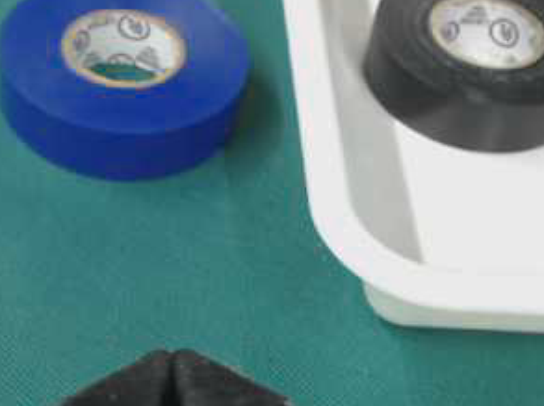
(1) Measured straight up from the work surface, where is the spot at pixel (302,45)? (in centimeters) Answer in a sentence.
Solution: Its height is 3.8 cm.
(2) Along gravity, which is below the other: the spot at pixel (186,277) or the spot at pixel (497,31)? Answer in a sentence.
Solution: The spot at pixel (186,277) is lower.
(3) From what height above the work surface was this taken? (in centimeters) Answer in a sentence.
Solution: It's 24.0 cm up.
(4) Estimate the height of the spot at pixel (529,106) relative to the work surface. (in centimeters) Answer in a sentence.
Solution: It's 2.2 cm up.
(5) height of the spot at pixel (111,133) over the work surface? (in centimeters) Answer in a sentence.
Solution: It's 1.7 cm up.
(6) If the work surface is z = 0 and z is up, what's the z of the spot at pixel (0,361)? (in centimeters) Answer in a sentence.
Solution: Its height is 0.0 cm.
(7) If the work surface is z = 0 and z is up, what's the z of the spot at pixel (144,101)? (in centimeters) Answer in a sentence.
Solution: Its height is 1.8 cm.
